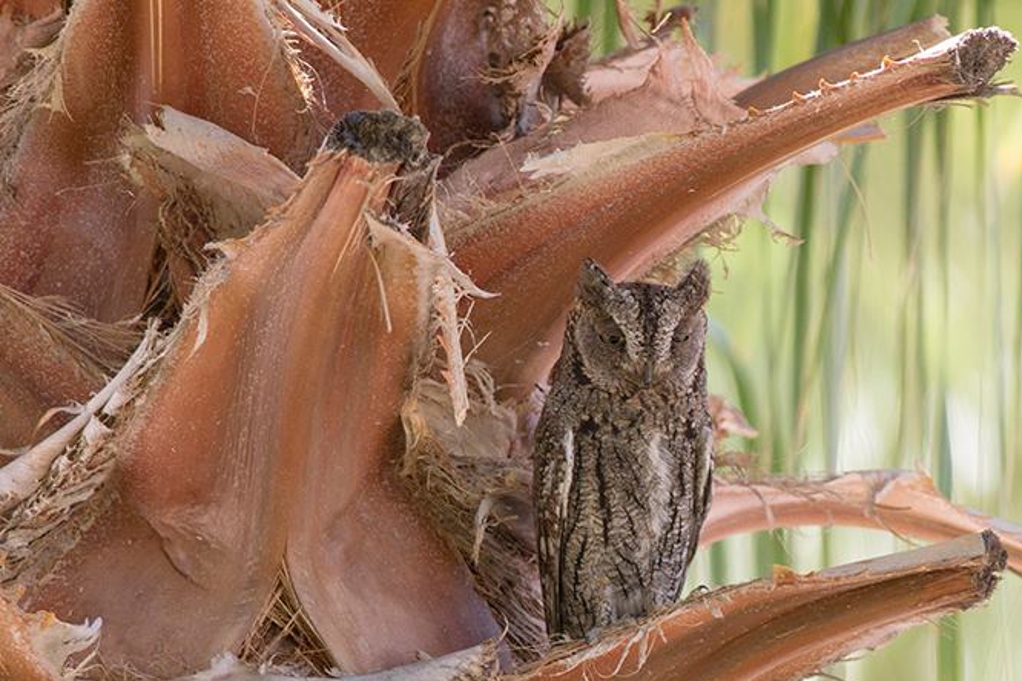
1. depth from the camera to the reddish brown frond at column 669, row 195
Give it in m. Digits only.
1.25
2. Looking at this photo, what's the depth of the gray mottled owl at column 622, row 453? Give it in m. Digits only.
1.52
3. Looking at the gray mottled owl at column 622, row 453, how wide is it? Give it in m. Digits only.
0.09
